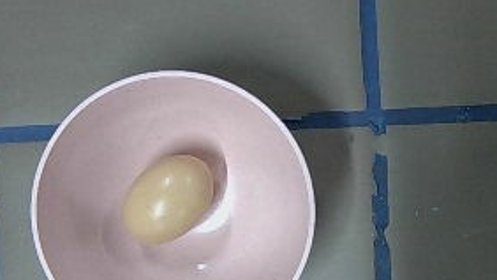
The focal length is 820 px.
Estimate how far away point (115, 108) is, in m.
0.441
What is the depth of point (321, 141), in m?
0.493
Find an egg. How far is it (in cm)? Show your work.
Location: (170, 198)
Edge pixels: (133, 235), (205, 163)
Size in the image = √((205 − 133)² + (235 − 163)²) = 102 px
Physical size ≈ 5.7 cm
Depth = focal length × physical size / size in the image = 820 × 5.7 / 102 = 45.8 cm
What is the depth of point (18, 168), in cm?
49.7
